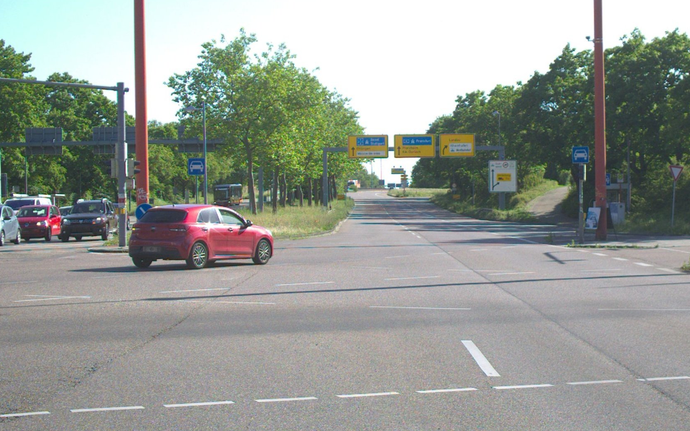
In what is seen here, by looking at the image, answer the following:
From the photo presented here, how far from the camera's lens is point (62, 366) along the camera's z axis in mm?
13235

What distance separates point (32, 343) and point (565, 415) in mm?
6881

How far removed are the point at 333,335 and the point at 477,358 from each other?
269cm

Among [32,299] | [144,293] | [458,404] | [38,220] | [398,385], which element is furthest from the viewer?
[38,220]

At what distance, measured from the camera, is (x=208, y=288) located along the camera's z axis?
80.1 feet

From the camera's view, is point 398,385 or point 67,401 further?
point 398,385

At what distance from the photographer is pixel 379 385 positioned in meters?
12.0

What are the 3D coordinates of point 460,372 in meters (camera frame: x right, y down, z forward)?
(1.06, 1.42, 12.95)

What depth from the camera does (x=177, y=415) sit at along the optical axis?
34.1 ft

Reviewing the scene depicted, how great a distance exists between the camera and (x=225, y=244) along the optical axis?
1264 inches

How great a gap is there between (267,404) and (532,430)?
2229 millimetres

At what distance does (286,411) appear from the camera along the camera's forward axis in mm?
10685

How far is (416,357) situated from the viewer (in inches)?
553

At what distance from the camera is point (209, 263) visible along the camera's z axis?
110ft

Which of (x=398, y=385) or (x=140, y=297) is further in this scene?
(x=140, y=297)

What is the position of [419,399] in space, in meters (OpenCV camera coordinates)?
(0.59, 1.44, 11.21)

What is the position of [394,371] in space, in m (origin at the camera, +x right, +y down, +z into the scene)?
(0.46, 1.42, 12.96)

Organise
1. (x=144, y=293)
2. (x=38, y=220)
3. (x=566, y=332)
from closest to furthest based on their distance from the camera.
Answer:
(x=566, y=332)
(x=144, y=293)
(x=38, y=220)

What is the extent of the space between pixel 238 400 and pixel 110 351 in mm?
3634

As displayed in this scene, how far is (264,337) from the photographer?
627 inches

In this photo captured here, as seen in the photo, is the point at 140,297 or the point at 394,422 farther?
the point at 140,297

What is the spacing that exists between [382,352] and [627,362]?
2432 mm

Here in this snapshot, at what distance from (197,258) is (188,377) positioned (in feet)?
62.2
